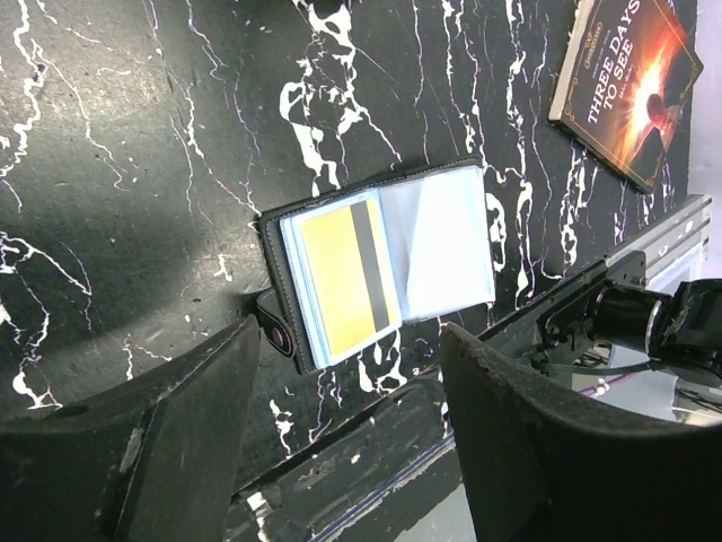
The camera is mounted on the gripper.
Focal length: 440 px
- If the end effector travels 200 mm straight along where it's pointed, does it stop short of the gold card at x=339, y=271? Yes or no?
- no
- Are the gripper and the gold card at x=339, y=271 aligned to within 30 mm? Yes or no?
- no
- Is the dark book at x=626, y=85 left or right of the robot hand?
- right
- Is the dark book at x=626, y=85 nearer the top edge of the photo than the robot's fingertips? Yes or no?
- yes
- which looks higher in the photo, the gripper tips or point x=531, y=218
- point x=531, y=218
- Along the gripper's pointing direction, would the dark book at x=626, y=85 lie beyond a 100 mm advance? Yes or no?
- yes
